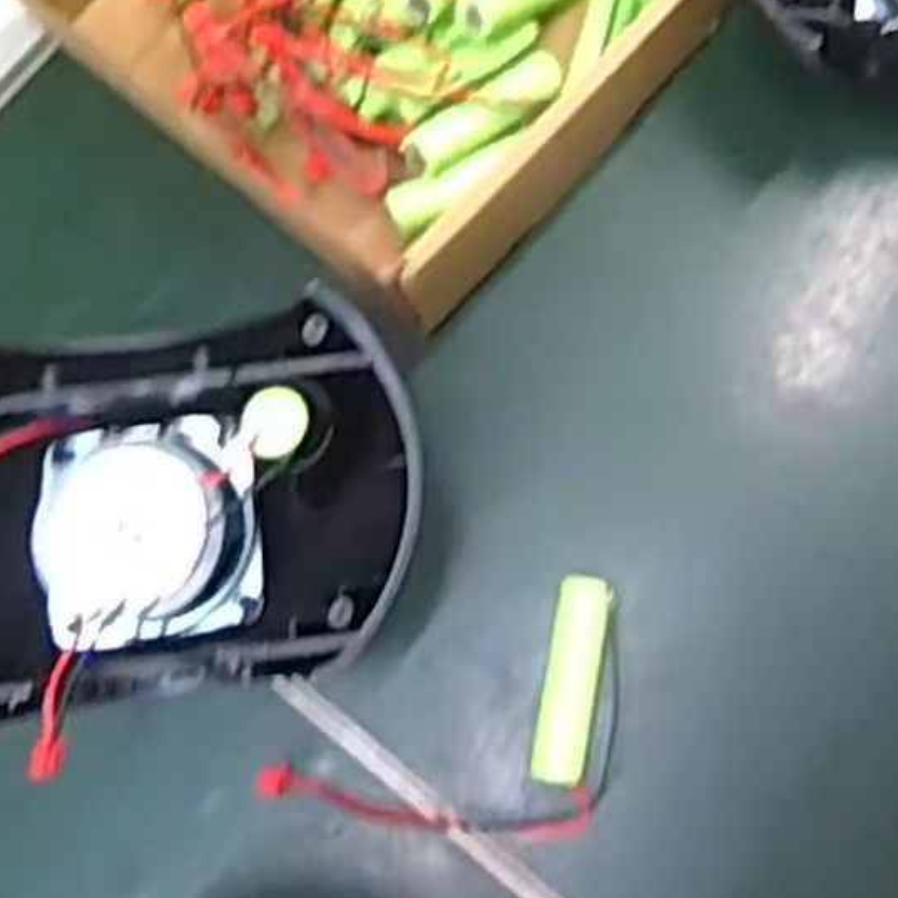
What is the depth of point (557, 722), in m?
0.324
